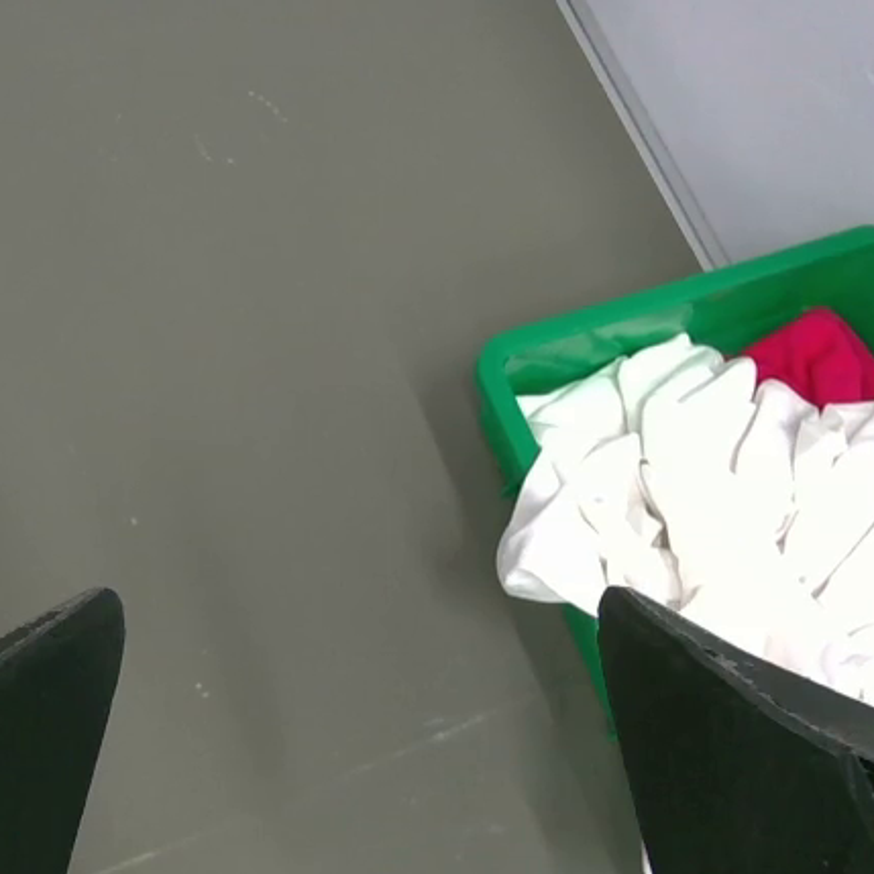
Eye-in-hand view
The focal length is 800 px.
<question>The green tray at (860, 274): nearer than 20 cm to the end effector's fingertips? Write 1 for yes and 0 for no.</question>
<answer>0</answer>
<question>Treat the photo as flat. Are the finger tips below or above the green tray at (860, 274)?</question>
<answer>below</answer>
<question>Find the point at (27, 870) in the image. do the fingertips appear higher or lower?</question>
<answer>higher</answer>
